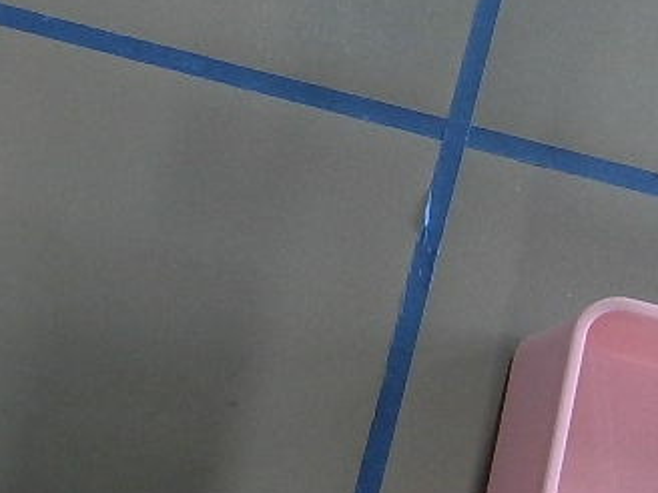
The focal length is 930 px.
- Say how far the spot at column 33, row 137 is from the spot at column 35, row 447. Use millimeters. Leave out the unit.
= 134
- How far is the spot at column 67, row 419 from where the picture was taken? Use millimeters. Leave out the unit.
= 390
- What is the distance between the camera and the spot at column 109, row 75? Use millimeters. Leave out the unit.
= 406
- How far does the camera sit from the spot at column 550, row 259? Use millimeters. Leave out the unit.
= 411
